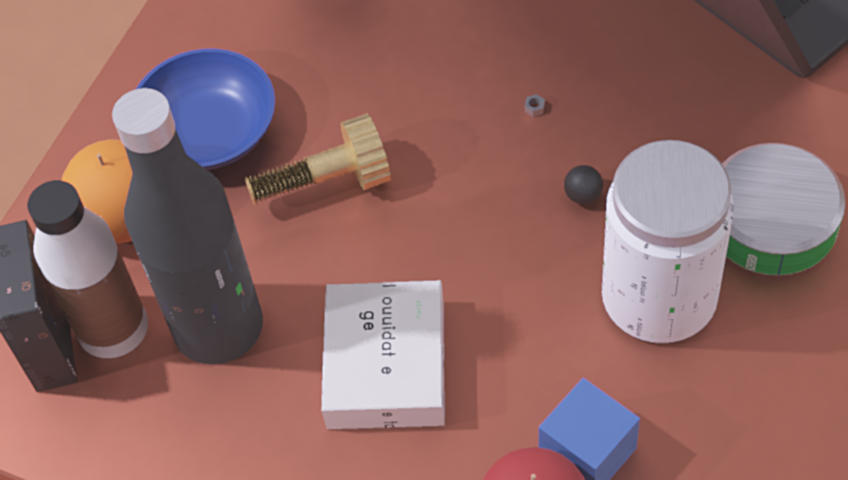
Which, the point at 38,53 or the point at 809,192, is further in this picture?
the point at 38,53

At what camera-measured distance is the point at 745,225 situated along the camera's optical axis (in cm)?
101.3

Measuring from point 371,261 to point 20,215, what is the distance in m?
0.246

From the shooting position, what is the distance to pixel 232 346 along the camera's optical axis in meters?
1.012

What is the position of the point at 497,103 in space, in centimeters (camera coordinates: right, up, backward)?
(5.1, 9.5, -112.0)

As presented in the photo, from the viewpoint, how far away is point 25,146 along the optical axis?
7.325 feet

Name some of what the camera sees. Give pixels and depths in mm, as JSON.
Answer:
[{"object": "bottle", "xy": [185, 236], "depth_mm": 903}, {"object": "can", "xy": [782, 208], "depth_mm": 1017}]

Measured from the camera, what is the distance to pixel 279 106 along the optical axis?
1131mm

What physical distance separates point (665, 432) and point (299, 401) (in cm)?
22.8

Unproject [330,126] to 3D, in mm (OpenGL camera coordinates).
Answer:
(-65, 79, -1119)

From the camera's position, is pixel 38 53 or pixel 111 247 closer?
pixel 111 247

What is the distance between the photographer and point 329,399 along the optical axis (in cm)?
97.5

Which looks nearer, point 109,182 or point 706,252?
point 706,252

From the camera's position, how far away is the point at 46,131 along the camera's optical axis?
2.244 meters

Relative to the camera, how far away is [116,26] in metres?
2.338

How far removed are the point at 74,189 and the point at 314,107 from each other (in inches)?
9.79

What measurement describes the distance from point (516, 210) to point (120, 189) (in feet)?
0.855

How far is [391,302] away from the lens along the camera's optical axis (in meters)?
1.008
